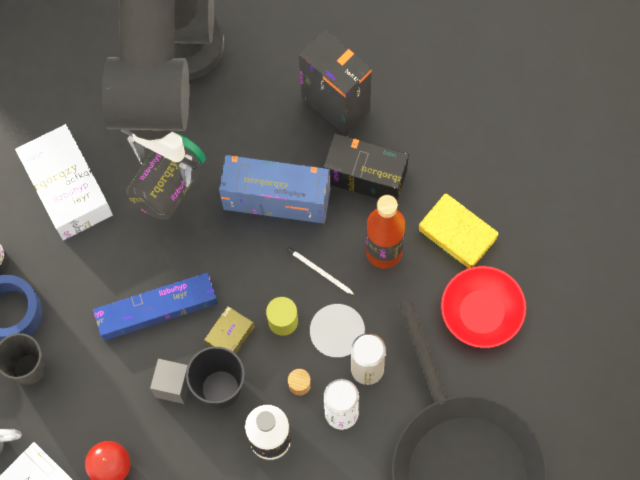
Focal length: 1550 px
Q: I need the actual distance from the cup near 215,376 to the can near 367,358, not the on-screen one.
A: Approximately 0.28 metres
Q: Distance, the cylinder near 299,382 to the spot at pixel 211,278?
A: Approximately 0.24 metres
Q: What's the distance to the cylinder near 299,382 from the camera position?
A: Approximately 2.45 metres
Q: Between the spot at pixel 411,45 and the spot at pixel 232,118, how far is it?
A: Approximately 0.33 metres
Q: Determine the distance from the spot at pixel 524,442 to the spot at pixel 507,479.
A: Approximately 0.06 metres
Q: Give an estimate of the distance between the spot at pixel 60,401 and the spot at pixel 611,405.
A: Approximately 0.88 metres
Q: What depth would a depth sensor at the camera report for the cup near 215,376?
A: Approximately 2.49 metres
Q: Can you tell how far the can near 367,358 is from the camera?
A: Approximately 2.36 metres
